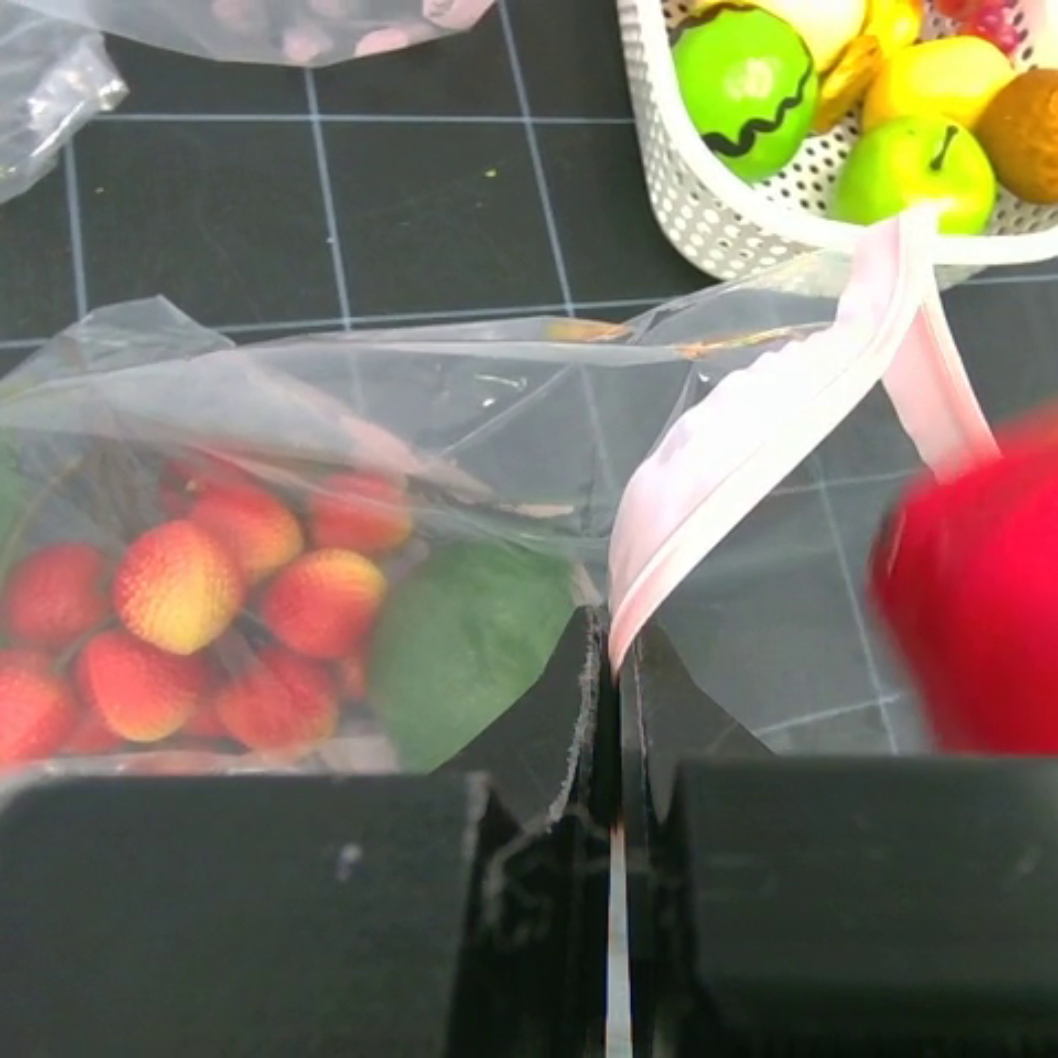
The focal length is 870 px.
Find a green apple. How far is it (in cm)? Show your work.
Pixel: (911, 159)
Opposite edges: (845, 164), (994, 181)
Span in the image = √((994 - 845)² + (181 - 164)²) = 150 px
Actual span ≈ 7.3 cm
Depth = focal length × actual span / span in the image = 870 × 7.3 / 150 = 42.3 cm
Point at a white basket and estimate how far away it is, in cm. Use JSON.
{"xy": [735, 230], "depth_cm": 39.4}
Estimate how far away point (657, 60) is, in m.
0.367
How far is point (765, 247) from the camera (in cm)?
39.5
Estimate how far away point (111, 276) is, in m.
0.361
